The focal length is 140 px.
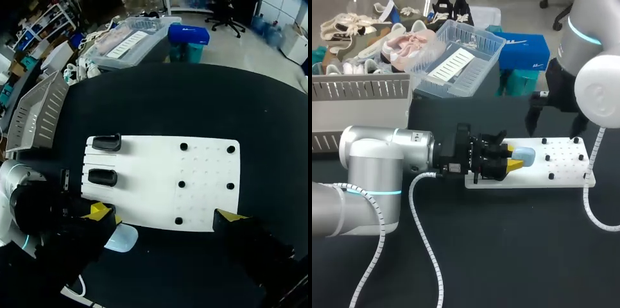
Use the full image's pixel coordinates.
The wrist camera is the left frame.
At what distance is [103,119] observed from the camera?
0.279m

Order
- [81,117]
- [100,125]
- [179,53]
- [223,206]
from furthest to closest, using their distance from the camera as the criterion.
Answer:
[179,53] > [81,117] > [100,125] > [223,206]

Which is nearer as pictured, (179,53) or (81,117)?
(81,117)

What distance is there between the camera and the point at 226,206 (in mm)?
186

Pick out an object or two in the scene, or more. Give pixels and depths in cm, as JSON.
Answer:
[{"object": "case", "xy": [122, 239], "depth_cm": 12.2}, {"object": "board", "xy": [203, 167], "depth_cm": 20.7}]

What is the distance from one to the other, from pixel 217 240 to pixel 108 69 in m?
0.680

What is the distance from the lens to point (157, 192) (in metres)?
0.215

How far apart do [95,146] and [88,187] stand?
0.087 metres

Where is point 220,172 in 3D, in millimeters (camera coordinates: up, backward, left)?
(-29, -199, -107)

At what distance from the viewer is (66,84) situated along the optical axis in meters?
0.323

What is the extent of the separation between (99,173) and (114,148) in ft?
0.160

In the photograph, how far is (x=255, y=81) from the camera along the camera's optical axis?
224mm

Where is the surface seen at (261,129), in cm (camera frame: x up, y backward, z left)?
(5.3, -20.3, -21.1)

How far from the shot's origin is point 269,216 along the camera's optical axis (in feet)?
0.543

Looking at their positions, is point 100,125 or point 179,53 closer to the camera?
point 100,125

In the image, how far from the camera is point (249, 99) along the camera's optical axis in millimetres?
220

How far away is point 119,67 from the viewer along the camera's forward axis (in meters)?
0.457

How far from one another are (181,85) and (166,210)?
245 mm
